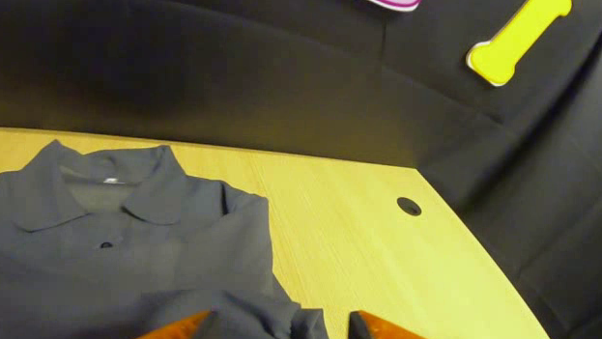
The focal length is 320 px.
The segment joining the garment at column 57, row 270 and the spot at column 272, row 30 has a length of 37 centimetres.
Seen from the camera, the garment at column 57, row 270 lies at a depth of 22 centimetres.
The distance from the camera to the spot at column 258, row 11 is 29 centimetres.
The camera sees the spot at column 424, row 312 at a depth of 35 centimetres.
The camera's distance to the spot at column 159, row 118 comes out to 39 centimetres.
